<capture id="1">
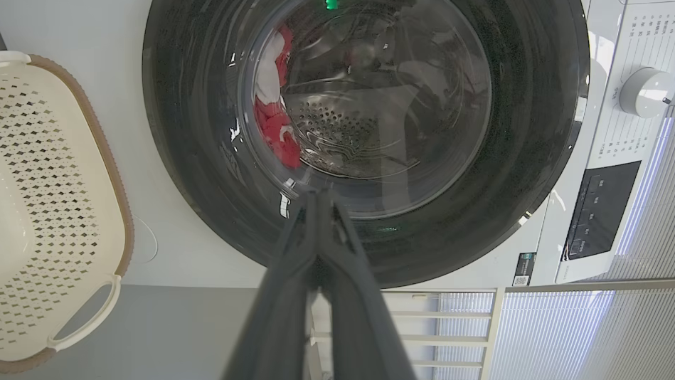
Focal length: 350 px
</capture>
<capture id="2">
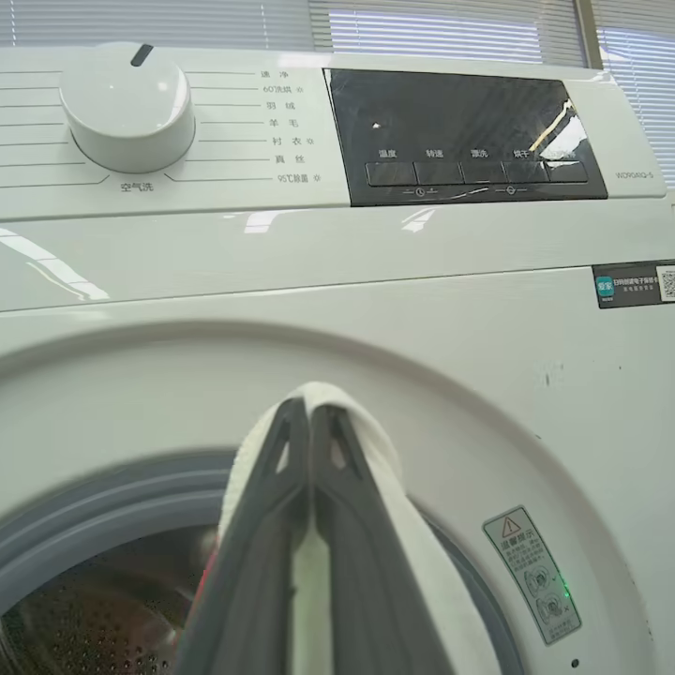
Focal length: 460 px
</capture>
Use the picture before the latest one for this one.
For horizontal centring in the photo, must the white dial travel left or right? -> Left
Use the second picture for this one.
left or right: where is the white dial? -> Left
